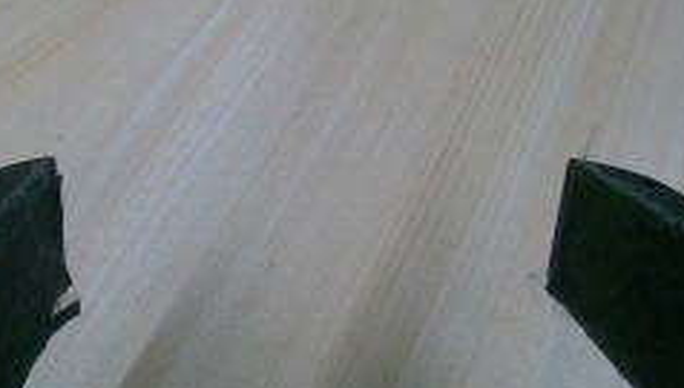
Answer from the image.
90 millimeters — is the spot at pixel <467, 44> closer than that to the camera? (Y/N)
N
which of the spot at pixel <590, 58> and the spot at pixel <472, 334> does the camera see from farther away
spot at pixel <590, 58>
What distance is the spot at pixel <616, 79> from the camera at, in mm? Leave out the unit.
172
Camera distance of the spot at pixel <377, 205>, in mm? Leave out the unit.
146
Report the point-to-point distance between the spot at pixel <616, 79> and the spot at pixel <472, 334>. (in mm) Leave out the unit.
82
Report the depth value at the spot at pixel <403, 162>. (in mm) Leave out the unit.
152
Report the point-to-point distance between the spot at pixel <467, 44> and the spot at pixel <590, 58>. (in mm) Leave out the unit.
33
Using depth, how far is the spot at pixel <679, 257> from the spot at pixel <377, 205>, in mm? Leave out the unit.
73
